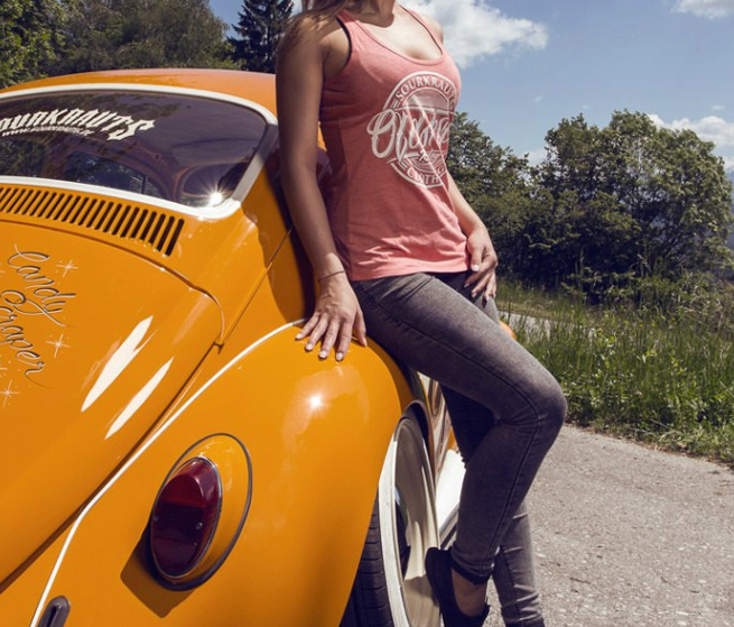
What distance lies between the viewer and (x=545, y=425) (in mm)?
2453

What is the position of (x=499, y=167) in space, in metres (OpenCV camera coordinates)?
(8.84, -9.85, 68.23)

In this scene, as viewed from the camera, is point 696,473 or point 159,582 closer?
point 159,582

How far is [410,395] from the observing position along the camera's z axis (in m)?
2.55

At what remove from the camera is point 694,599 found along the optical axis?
11.4ft

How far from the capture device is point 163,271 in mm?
2269

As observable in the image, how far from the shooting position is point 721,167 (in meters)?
67.4

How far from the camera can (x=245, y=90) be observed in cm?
301

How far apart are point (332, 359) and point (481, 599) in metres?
0.81

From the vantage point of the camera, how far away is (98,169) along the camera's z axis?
2.57 meters

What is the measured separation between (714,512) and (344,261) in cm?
282

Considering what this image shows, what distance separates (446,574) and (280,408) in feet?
2.62

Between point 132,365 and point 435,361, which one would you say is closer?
point 132,365

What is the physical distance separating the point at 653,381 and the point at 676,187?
62093mm

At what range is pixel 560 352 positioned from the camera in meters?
7.04

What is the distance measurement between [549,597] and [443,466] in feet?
1.99

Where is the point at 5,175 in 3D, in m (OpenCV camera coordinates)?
(-0.97, -0.37, 2.58)

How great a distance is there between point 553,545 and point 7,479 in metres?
2.58

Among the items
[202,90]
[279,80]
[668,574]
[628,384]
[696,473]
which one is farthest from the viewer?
[628,384]

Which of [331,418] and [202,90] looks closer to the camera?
[331,418]

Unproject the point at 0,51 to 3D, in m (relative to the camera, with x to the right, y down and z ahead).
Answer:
(-8.48, -6.08, 22.30)

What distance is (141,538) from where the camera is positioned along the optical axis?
1.90 metres

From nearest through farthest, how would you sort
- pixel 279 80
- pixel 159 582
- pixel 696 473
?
1. pixel 159 582
2. pixel 279 80
3. pixel 696 473
